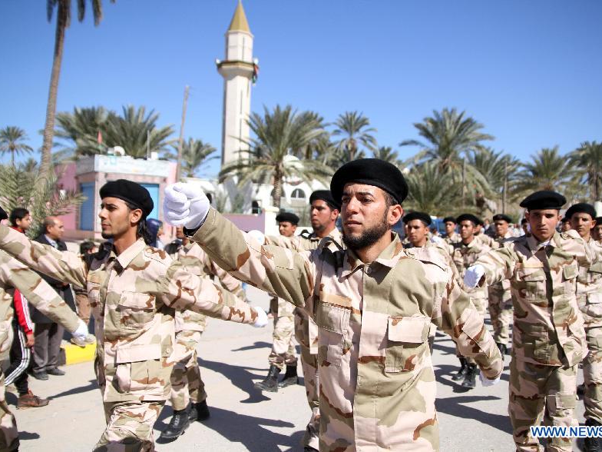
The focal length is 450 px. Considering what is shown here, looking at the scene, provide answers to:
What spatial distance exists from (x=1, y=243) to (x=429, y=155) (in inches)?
1179

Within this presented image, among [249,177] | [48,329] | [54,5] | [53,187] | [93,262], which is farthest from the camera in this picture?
[249,177]

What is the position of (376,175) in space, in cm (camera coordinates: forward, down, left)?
(219, -24, -37)

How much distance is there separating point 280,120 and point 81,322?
22.0m

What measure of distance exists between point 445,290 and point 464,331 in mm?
287

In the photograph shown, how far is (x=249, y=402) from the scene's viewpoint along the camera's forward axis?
5358 millimetres

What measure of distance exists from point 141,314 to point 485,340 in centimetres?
212

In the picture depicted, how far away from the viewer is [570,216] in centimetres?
577

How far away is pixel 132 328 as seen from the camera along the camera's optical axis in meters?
2.97

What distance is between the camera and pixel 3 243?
308cm

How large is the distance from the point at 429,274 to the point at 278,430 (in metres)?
3.12

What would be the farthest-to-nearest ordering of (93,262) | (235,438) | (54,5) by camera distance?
(54,5) → (235,438) → (93,262)

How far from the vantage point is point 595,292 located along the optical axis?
5137mm

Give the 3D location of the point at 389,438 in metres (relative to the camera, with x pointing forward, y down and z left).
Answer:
(2.10, 0.99, -0.41)

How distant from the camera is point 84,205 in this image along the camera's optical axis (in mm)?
25549

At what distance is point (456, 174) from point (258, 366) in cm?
2666

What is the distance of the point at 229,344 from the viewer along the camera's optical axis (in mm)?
7876

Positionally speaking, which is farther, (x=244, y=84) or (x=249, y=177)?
(x=244, y=84)

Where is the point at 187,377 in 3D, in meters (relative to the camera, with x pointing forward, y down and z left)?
(4.73, 1.57, 1.18)

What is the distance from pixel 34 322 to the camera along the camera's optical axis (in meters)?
5.93

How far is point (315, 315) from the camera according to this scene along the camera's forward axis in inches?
90.4

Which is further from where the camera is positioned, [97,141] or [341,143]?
[341,143]

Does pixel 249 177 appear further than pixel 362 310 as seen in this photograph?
Yes
